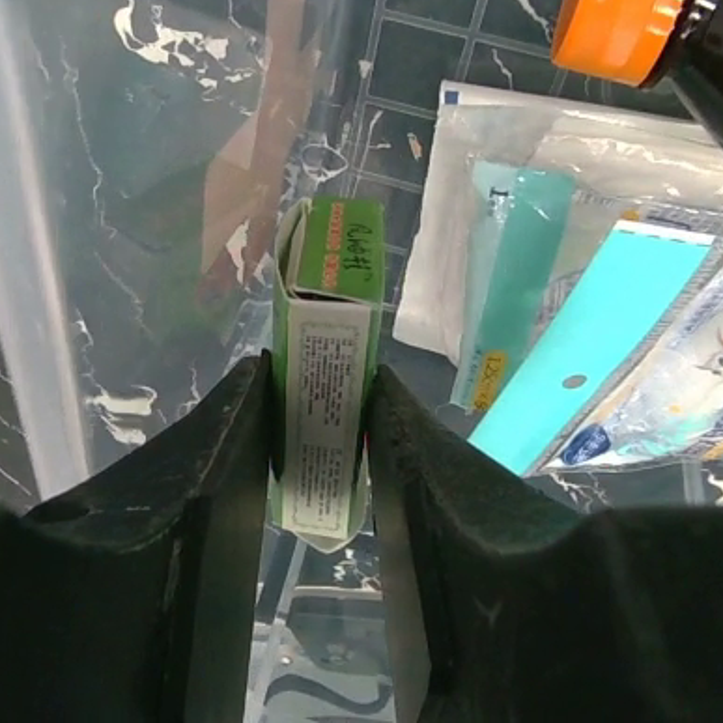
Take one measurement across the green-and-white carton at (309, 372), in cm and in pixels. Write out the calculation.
Actual size: about 1.6 cm
Edge pixels: (274, 372), (372, 374)
Size in the image = sqrt((372 - 274)^2 + (374 - 372)^2) = 98 px
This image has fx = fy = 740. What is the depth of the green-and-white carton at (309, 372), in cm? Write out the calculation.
Distance from the camera = focal length * actual size / size in the image = 740 * 1.6 / 98 = 12.1 cm
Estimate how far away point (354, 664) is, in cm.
39.0
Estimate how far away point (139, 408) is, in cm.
29.9
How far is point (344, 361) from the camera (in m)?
0.119
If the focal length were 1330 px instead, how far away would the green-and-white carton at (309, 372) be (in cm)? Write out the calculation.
Distance from the camera = focal length * actual size / size in the image = 1330 * 1.6 / 98 = 21.7 cm
